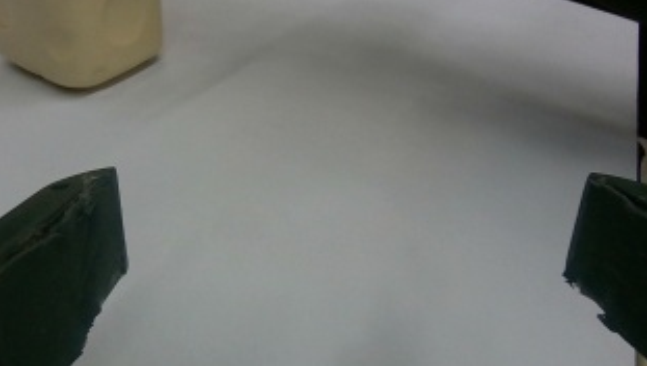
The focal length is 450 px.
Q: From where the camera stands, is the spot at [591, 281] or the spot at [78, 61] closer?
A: The spot at [591, 281].
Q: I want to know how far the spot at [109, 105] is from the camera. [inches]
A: 10.2 inches.
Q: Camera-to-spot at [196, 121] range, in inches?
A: 10.3 inches.
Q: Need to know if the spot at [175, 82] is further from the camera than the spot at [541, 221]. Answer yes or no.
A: Yes.
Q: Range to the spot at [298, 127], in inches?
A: 10.7 inches.
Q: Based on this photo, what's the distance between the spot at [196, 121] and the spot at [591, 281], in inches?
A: 8.8 inches.
